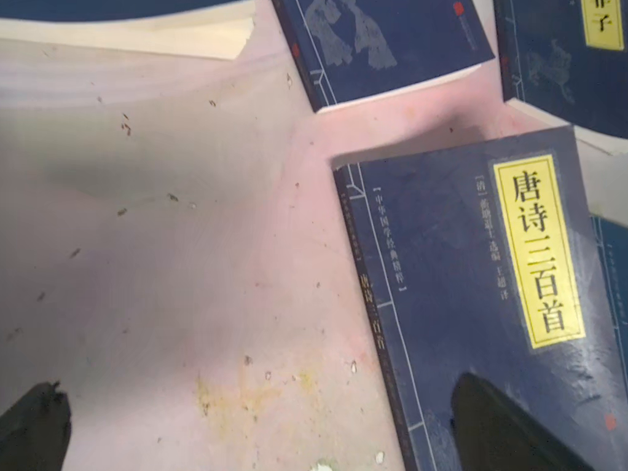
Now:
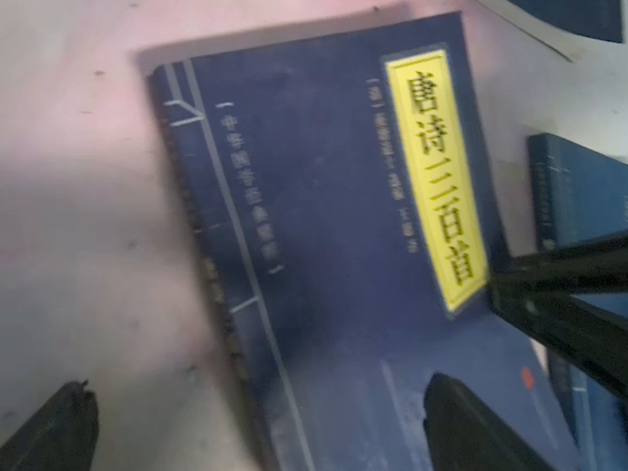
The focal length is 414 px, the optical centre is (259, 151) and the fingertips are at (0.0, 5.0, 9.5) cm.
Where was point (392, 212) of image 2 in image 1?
[491, 268]
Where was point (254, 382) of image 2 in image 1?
[388, 352]
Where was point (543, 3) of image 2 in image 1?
[583, 114]
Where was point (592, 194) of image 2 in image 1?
out of view
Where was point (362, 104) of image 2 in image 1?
[469, 193]
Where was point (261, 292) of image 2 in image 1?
[393, 299]
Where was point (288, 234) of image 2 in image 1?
[409, 269]
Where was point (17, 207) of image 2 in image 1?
[265, 260]
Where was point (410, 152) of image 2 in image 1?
[510, 228]
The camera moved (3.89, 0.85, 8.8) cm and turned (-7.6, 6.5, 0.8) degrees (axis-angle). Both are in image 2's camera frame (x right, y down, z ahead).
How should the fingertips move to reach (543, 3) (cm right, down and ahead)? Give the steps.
Match in image 1: (583, 114)
Lens distortion: small, but non-square pixels can throw off triangulation
Depth by eye ≈ 23.9 cm
Right of the camera ≈ 16.5 cm
Down from the camera ≈ -8.0 cm
Offset = (right, down, depth) − fingertips = (16.5, -8.0, 23.9) − (0.0, 5.0, 9.5) = (16.5, -13.0, 14.4) cm
Between the fingers? no
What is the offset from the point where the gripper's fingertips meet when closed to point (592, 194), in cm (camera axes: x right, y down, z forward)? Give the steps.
Match in image 1: out of view, so can't triangulate
Depth by eye ≈ 22.1 cm
Right of the camera ≈ 17.8 cm
Down from the camera ≈ 2.1 cm
Offset = (right, down, depth) − fingertips = (17.8, 2.1, 22.1) − (0.0, 5.0, 9.5) = (17.8, -2.9, 12.6) cm
Between the fingers? no
